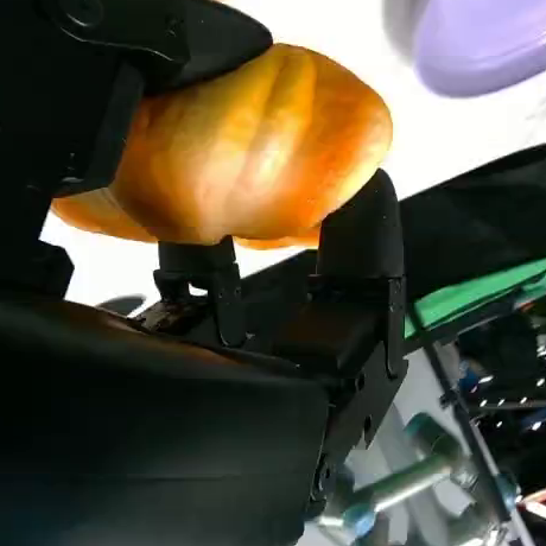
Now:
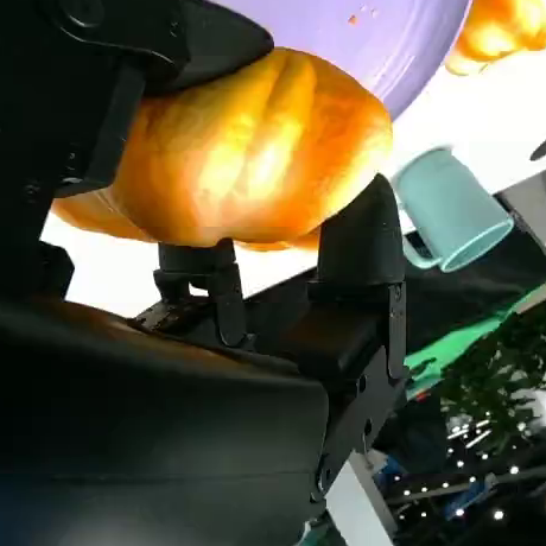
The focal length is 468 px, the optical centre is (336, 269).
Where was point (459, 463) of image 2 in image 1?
[540, 382]
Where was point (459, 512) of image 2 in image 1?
[536, 425]
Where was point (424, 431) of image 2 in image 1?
[515, 344]
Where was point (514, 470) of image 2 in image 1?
out of view
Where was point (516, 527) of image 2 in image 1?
out of view
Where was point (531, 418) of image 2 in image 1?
out of view
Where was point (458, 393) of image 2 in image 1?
out of view
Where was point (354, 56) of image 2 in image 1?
out of view
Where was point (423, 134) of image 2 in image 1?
out of view
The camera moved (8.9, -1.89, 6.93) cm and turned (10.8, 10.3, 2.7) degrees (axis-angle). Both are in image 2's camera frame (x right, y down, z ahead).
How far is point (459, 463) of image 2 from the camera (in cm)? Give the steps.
In image 1: (540, 382)
Lens distortion: small
Without the rotation = (540, 382) rotated by (-10.8, -10.3, -2.7) degrees = (462, 463)
Shift in x = 462 − 459 = 3 px, too small to triangulate
Depth ≈ 541.7 cm
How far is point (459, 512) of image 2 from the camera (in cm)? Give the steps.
In image 1: (536, 425)
Lens distortion: small
Without the rotation = (536, 425) rotated by (-10.8, -10.3, -2.7) degrees = (463, 509)
Shift in x = 463 − 459 = 4 px, too small to triangulate
Depth ≈ 543.0 cm
